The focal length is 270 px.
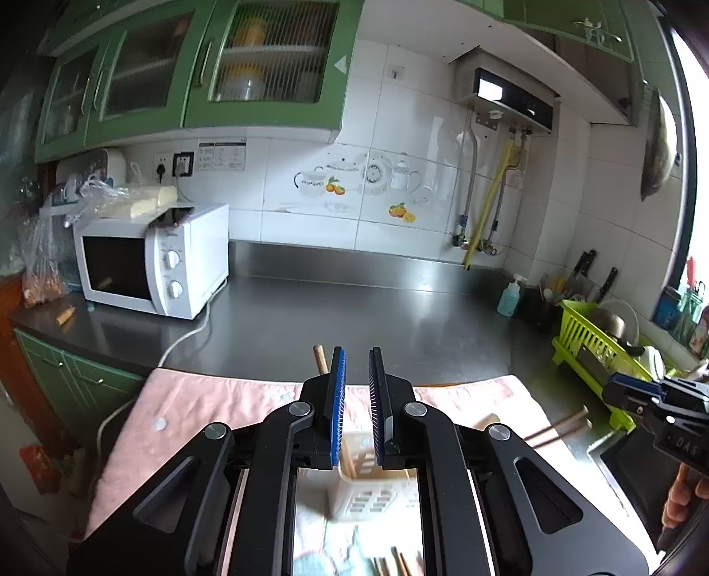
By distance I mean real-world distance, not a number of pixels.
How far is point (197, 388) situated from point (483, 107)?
43.01 inches

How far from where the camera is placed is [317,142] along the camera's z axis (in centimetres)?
79.0

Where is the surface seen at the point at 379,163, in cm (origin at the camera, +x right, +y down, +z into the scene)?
(7.4, -41.2, 85.0)

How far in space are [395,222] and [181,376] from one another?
807 mm

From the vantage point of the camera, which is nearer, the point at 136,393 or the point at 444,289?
the point at 136,393

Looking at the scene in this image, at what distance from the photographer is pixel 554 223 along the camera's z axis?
846mm

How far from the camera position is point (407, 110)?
778 mm

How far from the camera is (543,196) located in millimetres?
828

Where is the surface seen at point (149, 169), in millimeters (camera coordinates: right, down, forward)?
(-754, -423, 711)

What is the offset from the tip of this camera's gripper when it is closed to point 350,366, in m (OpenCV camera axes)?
(-0.015, 0.136, 0.434)

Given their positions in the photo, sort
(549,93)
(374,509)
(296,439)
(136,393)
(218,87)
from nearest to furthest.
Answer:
(296,439), (374,509), (136,393), (218,87), (549,93)

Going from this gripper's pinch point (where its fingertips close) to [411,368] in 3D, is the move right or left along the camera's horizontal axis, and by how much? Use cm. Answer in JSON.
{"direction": "right", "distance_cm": 12.1}

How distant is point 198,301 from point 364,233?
586mm

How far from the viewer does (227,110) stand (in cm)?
45.2

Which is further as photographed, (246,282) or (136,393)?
(246,282)

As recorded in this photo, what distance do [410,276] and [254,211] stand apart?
0.609m

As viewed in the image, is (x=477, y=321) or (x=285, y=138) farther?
(x=477, y=321)

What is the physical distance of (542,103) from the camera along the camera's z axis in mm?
618

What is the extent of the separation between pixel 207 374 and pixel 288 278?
53.2cm

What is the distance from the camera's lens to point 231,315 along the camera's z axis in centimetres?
66.1

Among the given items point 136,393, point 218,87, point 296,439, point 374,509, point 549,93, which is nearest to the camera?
point 296,439

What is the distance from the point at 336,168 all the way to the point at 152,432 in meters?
0.862

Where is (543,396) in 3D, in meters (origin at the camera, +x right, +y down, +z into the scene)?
(0.455, 0.271, 0.517)

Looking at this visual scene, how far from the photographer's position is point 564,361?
66.4 centimetres

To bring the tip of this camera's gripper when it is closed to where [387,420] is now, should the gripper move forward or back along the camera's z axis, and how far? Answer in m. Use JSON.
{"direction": "back", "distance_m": 0.058}

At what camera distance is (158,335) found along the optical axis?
0.521 m

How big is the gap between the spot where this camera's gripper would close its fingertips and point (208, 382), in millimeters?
425
